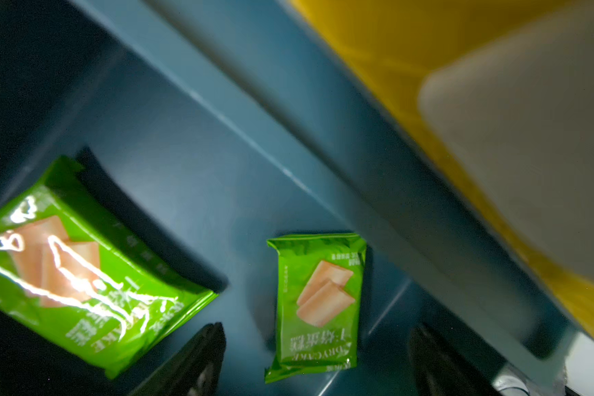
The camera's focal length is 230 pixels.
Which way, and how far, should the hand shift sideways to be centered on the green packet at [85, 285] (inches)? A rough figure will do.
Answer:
4 inches to the left
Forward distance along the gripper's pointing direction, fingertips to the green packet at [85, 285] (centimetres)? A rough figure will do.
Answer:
1 centimetre
